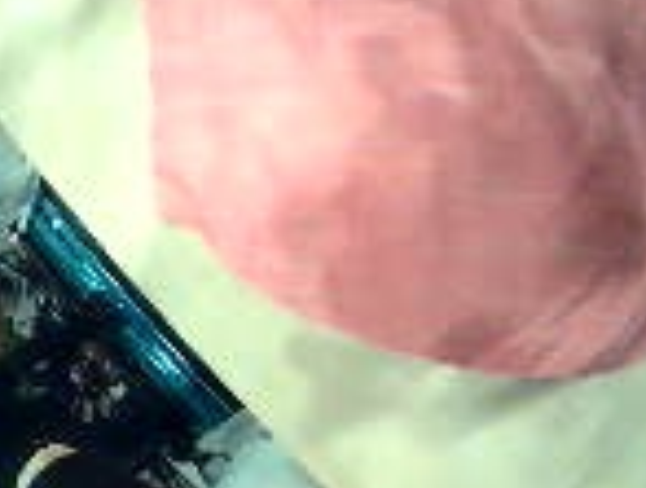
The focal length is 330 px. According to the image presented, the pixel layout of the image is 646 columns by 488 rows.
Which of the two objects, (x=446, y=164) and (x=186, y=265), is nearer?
(x=446, y=164)

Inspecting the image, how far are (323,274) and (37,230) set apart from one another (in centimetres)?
34.8

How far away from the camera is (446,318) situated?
0.558 ft

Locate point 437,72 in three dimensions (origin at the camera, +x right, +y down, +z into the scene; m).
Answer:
(0.058, -0.078, 0.152)

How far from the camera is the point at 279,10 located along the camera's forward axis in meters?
0.161

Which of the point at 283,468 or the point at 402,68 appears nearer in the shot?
the point at 402,68

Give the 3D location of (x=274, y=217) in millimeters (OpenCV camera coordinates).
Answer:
(-26, -15, 182)

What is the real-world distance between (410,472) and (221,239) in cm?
19.0

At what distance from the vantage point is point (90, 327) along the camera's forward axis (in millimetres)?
254

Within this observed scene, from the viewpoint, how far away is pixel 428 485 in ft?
0.624

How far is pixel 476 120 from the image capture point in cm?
15.3

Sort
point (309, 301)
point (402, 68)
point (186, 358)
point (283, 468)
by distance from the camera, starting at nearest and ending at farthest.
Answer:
point (402, 68), point (309, 301), point (283, 468), point (186, 358)

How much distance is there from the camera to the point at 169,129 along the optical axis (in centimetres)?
18.6

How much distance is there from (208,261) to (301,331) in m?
0.071

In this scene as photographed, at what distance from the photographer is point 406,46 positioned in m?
0.152

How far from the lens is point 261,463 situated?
21.1 centimetres

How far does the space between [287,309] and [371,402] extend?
74 mm

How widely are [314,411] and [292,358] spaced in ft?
0.127

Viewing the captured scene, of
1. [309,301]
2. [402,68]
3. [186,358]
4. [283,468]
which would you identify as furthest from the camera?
[186,358]

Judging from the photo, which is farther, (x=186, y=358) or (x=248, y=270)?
(x=186, y=358)

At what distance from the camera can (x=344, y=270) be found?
17.7 cm

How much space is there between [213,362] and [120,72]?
0.214 meters

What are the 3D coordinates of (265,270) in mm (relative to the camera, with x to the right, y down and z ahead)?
(-31, 14, 183)
